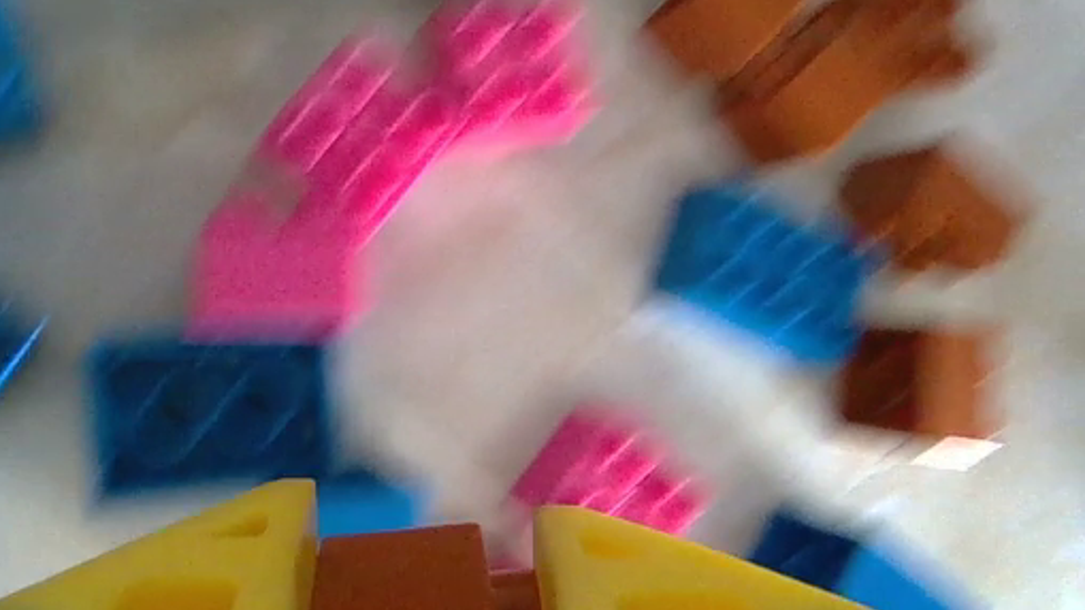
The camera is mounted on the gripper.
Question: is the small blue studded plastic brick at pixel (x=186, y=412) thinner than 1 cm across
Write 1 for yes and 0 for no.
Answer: 0

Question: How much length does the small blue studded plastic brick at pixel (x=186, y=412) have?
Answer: 4.4 cm

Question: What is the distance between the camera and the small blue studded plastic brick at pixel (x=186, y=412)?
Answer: 16.3 cm

